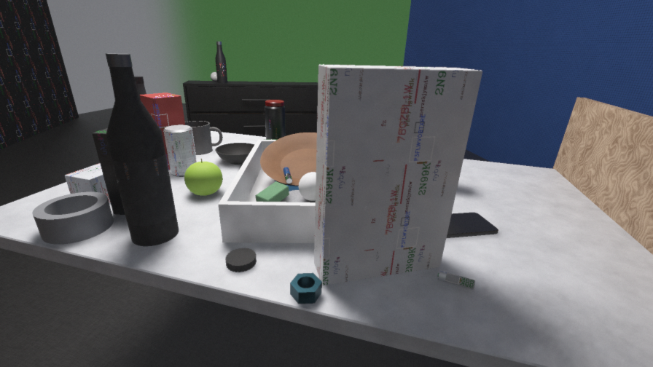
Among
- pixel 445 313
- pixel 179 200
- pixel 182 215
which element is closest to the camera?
pixel 445 313

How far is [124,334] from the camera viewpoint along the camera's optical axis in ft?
3.944

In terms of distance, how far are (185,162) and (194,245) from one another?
0.331m

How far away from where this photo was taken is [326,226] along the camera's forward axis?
41.9cm

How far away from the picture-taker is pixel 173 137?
0.768 m

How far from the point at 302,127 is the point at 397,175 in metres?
1.698

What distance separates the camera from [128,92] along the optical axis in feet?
1.502

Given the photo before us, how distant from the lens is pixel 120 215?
0.622m

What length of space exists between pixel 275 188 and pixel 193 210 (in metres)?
0.183

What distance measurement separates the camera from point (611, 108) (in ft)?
2.410

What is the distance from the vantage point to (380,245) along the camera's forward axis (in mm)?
457

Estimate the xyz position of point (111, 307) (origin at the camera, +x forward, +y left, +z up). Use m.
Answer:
(1.321, 0.904, -0.522)

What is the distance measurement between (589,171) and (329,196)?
29.89 inches

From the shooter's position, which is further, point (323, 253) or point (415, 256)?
point (415, 256)

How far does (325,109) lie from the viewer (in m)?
0.372

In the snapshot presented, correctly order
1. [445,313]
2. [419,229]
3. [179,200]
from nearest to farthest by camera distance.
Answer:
[445,313]
[419,229]
[179,200]

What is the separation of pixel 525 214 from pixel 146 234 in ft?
2.469

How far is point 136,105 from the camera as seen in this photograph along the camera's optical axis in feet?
1.536

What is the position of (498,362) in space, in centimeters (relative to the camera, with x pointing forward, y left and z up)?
(36.5, -20.0, -20.8)

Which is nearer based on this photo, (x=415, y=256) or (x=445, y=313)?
(x=445, y=313)

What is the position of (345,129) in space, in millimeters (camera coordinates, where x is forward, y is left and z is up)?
(372, -22, 64)

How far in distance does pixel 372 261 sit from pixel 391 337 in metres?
0.106
